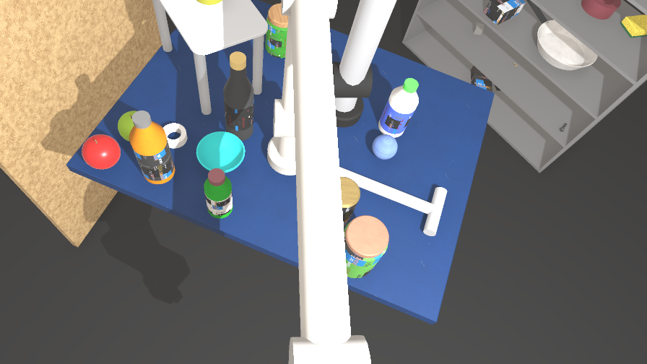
Which sits closer to the camera, the jar near (276, 32) or the bottle near (239, 99), in this frame?
A: the bottle
B: the jar
Answer: A
Next, the distance between the surface at (196, 14) and the bottle near (239, 99).
A: 0.05 metres
B: 0.38 metres
C: 0.09 metres
D: 0.19 metres
Answer: D
Distance between the surface at (169, 128) and the jar near (276, 32) please
A: 0.33 metres
B: 0.23 metres
Answer: A
Is the bowl near (220, 151) more remote from the camera than the surface at (299, 174)?
A: Yes
B: No
Answer: A
Please verify whether the lens is less than 0.6 metres from the hammer near (405, 198).
A: Yes
B: No
Answer: B
How long would a straight line from the hammer near (405, 198) to the bowl near (220, 151) be?
A: 0.10 metres
B: 0.20 metres
C: 0.41 metres
D: 0.83 metres
Answer: C
